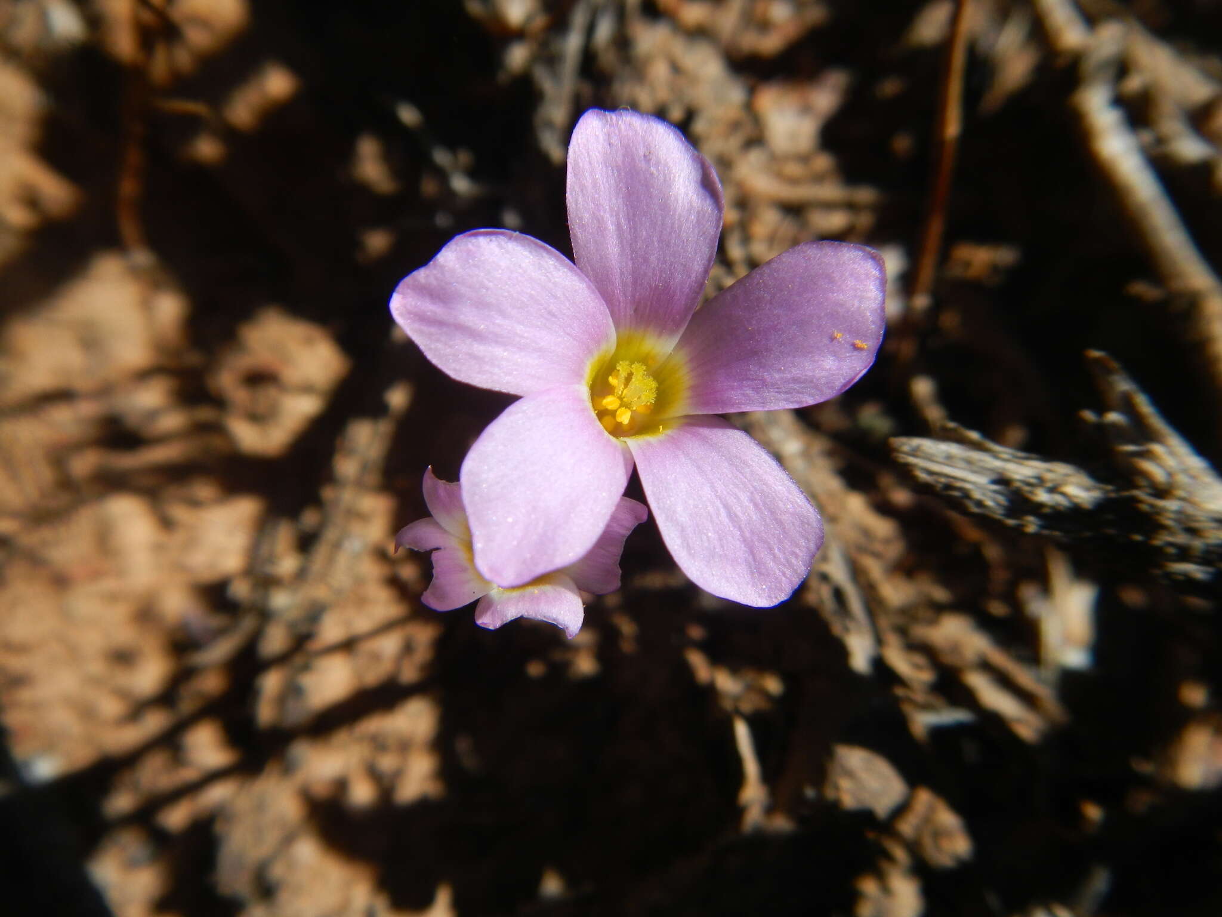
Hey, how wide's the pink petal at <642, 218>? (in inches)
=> 0.3
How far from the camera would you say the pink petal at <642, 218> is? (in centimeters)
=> 3.8
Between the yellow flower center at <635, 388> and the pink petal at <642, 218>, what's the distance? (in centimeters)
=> 0.9
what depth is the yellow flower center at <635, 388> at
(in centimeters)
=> 4.4
